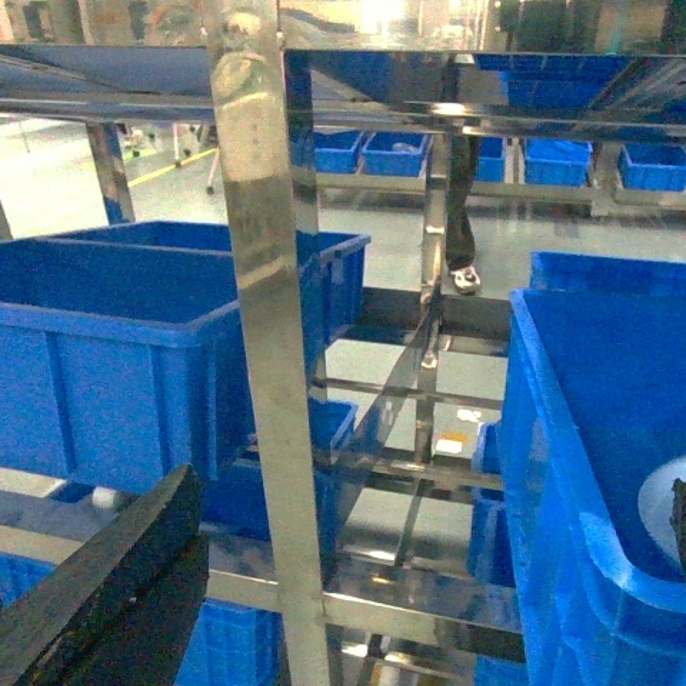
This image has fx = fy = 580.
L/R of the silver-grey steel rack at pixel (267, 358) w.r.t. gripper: Left
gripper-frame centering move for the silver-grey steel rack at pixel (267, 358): Left: 8.2 centimetres and down: 10.5 centimetres
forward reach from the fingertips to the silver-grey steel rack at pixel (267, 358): 22.0 centimetres
